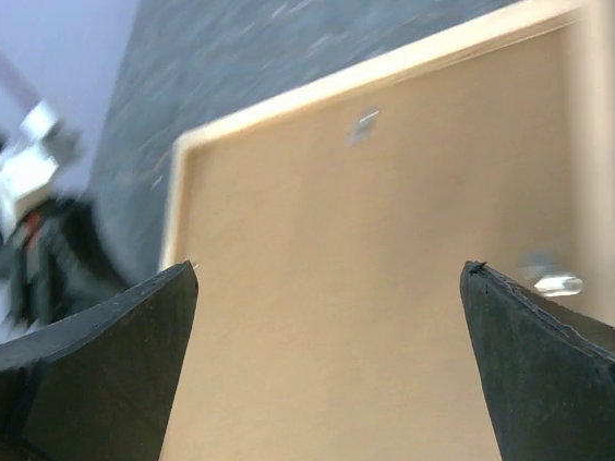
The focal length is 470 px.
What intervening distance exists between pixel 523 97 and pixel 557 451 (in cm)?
17.7

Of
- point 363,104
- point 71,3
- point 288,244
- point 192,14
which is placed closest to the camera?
point 363,104

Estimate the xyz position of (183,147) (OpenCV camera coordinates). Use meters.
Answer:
(-0.107, -0.072, 0.413)

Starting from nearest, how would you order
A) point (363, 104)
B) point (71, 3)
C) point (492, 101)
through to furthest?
point (492, 101) < point (363, 104) < point (71, 3)

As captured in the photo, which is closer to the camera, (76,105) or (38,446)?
(38,446)

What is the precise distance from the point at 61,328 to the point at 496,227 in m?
0.185

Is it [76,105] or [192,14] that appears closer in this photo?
[192,14]

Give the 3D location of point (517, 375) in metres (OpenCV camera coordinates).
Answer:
(0.047, 0.033, 0.104)

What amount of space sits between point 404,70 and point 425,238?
10.0 cm

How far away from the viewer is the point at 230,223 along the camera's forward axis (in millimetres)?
369

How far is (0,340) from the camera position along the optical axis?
680mm

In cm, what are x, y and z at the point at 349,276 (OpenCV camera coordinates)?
(2.5, 2.7, 27.7)

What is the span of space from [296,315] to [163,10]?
0.409 m

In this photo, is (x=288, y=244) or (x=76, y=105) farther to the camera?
(x=76, y=105)

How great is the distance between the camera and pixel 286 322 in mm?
309

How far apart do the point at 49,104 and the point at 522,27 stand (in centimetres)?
60.6

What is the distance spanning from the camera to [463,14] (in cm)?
24.8

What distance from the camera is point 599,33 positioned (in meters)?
0.196

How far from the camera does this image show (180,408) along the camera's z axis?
380 millimetres

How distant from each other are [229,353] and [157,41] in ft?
1.201

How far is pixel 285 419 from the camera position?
0.296 metres

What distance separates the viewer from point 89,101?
658 mm

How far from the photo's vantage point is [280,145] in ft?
1.120
